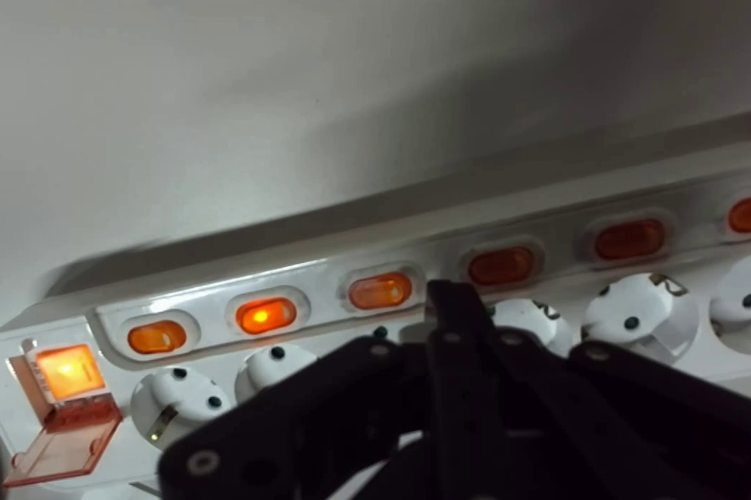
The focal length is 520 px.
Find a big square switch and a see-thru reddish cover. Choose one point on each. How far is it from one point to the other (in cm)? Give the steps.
Big square switch: pixel (69, 372), depth ~ 19.9 cm
See-thru reddish cover: pixel (68, 445), depth ~ 19.2 cm
Offset across the image ~ 2.6 cm
Depth offset = 19.9 - 19.2 = 0.7 cm
Total distance = sqrt(offset across the image**2 + depth offset**2) = sqrt(2.6**2 + 0.7**2) = 2.7 cm
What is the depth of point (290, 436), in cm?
9.3
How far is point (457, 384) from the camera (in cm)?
10.1
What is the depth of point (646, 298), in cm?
19.1
